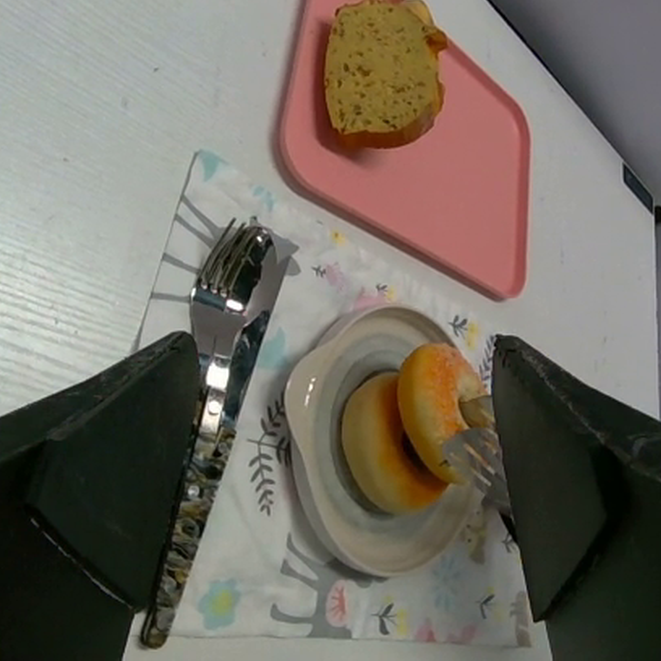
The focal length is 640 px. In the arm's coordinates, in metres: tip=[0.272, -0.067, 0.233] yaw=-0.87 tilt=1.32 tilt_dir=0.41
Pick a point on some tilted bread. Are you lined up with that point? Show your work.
Tilted bread: at (438, 399)
Where the gripper would land, going straight down: (9, 410)
Gap right in the picture ≈ 0.215 m
Gap up in the picture ≈ 0.018 m
Picture right, in the arm's axes = (cos(yaw), sin(yaw)) = (cos(-0.87), sin(-0.87)) = (0.645, -0.764)
Picture up, in the arm's axes = (-sin(yaw), cos(yaw)) = (0.764, 0.645)
Move = gap right × picture right + gap up × picture up = 0.215 × (0.645, -0.764) + 0.018 × (0.764, 0.645) = (0.152, -0.153) m
Target = tip + move = (0.272, -0.067) + (0.152, -0.153) = (0.424, -0.220) m
Distance to move = √(0.152² + (-0.153)²) = 0.216 m
Lined up (within 0.02 m)? 0.216 ≥ 0.02, so no
